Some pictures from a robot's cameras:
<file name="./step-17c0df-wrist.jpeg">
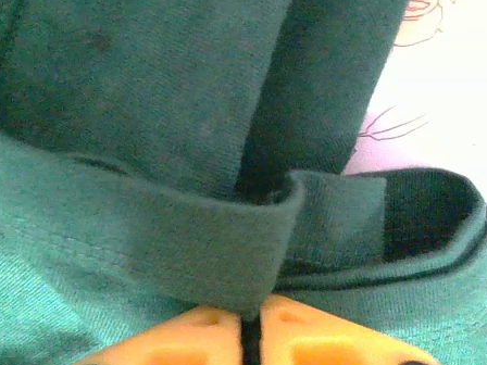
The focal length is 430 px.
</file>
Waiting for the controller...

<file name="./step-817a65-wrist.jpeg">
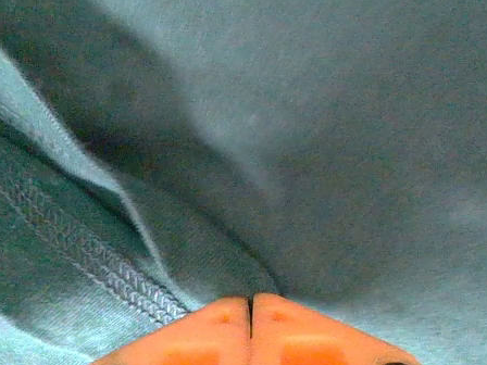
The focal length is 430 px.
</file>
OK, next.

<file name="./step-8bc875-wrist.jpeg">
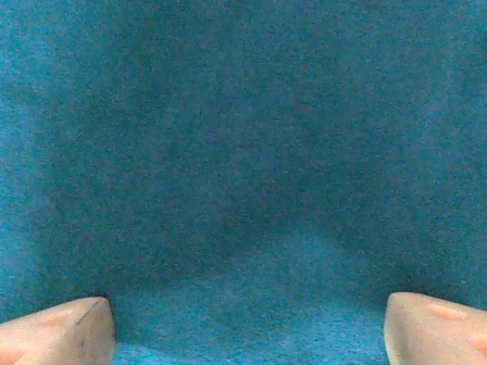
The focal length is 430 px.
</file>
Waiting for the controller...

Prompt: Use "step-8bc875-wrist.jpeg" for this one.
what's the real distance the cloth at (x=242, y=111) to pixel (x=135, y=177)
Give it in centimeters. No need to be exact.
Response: 3 centimetres.

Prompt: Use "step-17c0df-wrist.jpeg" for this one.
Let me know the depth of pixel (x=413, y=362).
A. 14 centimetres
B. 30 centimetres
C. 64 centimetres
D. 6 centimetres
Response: D

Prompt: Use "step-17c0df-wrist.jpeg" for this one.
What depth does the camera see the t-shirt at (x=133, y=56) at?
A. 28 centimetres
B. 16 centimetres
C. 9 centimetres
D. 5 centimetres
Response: C

